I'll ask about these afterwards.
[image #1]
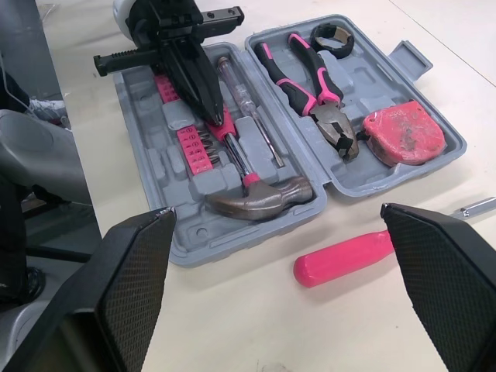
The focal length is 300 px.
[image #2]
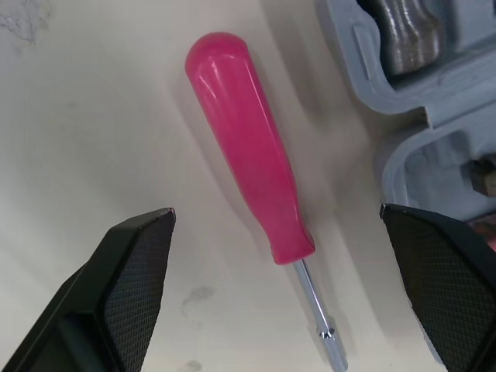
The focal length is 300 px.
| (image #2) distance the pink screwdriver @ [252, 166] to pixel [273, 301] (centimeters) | 8.1 |
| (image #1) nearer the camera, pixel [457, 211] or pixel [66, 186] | pixel [457, 211] |
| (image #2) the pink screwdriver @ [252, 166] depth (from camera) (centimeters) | 10.2 |
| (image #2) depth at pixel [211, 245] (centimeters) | 13.6 |
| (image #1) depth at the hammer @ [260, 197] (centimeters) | 21.4 |
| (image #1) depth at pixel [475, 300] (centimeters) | 6.0 |
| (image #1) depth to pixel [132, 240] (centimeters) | 7.1 |
